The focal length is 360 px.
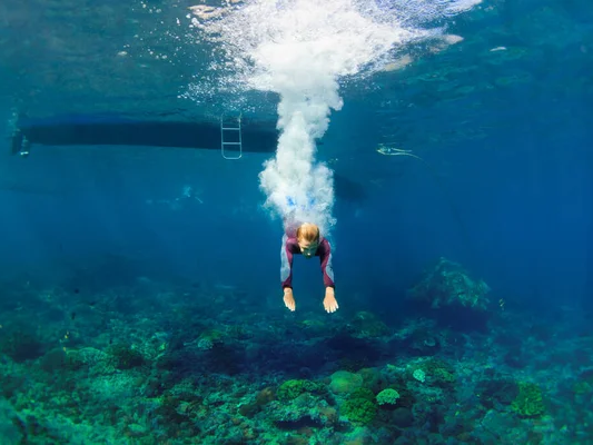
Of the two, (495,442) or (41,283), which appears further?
(41,283)

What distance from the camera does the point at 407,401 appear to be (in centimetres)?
927

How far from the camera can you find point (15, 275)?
26027 millimetres

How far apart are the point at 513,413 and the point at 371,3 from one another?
38.6 ft

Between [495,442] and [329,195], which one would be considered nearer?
[495,442]

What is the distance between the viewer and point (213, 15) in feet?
34.3

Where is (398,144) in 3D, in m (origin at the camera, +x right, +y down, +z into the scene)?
(8.34, -6.36, 29.27)

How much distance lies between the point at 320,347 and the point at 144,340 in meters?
6.45

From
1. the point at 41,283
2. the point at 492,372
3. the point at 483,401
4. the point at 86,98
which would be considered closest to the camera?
the point at 483,401

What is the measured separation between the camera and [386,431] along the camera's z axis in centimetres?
816

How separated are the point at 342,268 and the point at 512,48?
92.0ft

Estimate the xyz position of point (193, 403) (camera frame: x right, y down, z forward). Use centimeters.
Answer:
(-253, 444, 898)

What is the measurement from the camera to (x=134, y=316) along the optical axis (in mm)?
17052

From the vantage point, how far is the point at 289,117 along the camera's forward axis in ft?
60.1

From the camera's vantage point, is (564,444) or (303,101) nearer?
(564,444)

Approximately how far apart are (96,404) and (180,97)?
47.0 ft

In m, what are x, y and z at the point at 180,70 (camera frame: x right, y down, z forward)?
(-4.75, -6.25, 15.10)

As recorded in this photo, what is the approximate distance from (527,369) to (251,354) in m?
10.4

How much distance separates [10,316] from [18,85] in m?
10.8

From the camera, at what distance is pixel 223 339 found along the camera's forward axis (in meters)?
13.2

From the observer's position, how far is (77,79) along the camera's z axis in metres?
17.0

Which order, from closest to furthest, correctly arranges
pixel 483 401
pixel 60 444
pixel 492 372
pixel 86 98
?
1. pixel 60 444
2. pixel 483 401
3. pixel 492 372
4. pixel 86 98

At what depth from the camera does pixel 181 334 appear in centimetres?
1397
